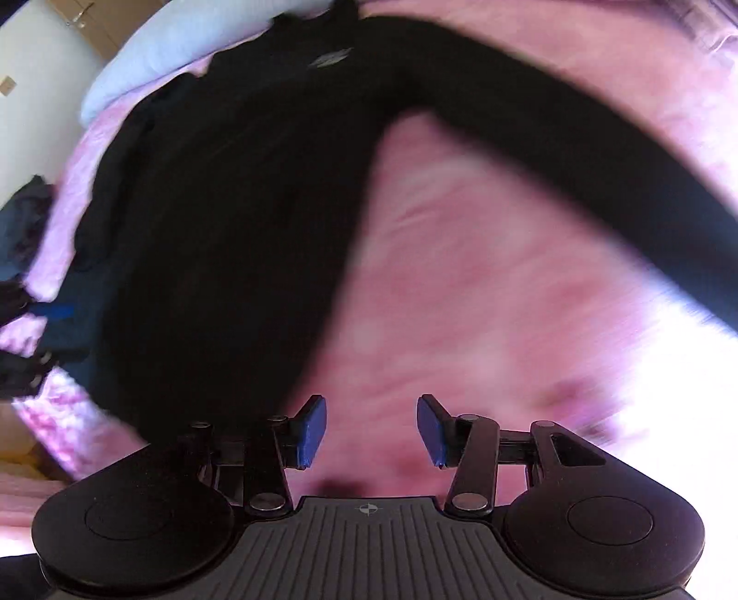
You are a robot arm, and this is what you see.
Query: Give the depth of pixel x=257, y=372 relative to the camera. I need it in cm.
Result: 26.8 cm
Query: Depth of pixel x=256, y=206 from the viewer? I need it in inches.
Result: 12.4 in
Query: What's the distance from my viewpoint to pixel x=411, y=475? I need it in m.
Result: 0.217 m
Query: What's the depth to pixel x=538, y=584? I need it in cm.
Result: 3.6 cm
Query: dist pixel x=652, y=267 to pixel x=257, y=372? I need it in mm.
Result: 330 mm
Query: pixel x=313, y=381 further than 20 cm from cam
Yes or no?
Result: yes
